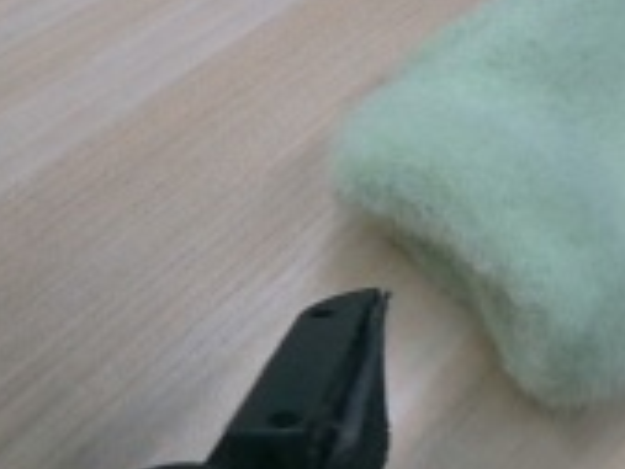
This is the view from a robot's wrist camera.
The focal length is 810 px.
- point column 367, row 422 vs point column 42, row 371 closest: Point column 367, row 422.
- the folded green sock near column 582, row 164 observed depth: 13.4 cm.
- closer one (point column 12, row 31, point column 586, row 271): Point column 586, row 271.
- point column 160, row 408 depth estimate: 13.7 cm.
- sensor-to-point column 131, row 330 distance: 14.5 cm.
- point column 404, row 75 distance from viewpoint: 14.8 cm.
